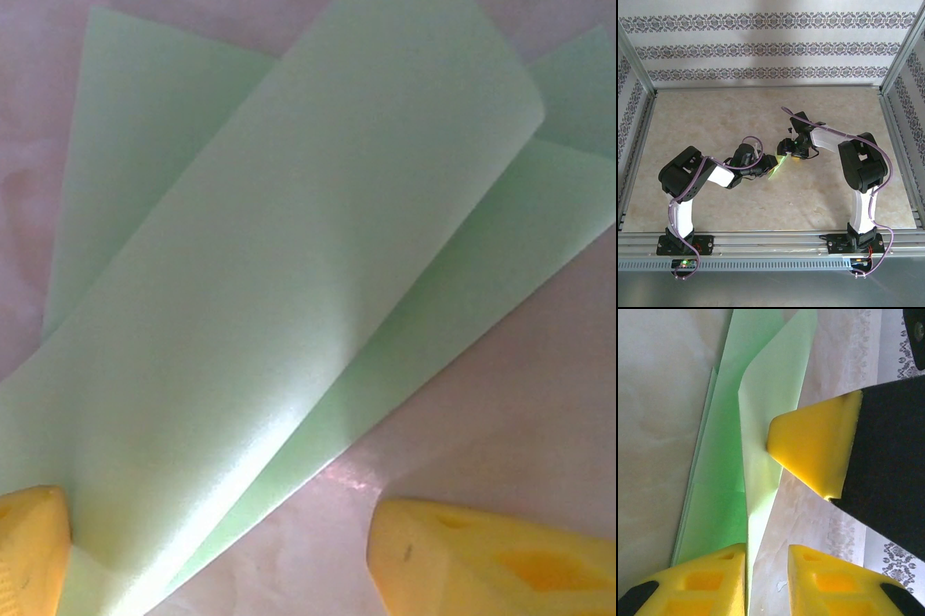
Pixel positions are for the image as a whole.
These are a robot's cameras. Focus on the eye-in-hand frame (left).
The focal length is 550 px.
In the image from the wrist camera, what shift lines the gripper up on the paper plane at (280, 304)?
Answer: Shift 0.5 cm to the right and 4.0 cm up.
